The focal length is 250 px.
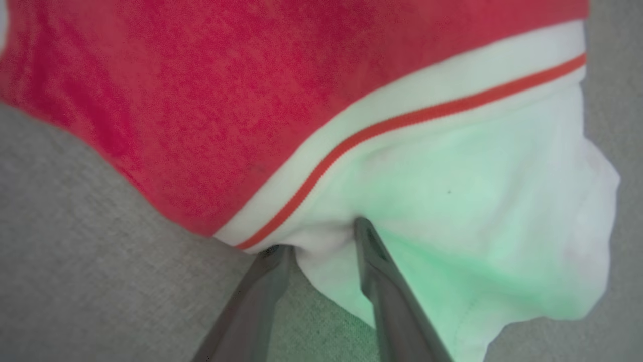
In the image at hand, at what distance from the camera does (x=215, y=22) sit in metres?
0.080

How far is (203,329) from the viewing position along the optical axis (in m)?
0.094

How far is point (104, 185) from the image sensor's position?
3.38 inches

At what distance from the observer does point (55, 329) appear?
84mm

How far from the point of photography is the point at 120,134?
84mm

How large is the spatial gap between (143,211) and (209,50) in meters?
0.062

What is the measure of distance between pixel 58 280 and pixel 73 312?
1.3 centimetres

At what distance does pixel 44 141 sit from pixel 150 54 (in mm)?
46

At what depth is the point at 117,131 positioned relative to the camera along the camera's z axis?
0.083m

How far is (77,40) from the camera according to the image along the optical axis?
75mm

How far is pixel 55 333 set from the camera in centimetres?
8.5

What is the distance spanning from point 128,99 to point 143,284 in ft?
0.217

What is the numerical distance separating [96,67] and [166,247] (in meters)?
0.065

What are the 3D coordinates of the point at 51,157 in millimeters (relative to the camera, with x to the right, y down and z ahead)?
(-91, -14, 79)

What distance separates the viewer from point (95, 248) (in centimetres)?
8.5

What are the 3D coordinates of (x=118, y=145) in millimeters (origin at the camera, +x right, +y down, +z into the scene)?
(-70, -19, 84)

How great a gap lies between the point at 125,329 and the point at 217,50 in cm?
10.5

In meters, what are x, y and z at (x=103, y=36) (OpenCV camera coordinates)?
(-0.071, -0.053, 0.076)
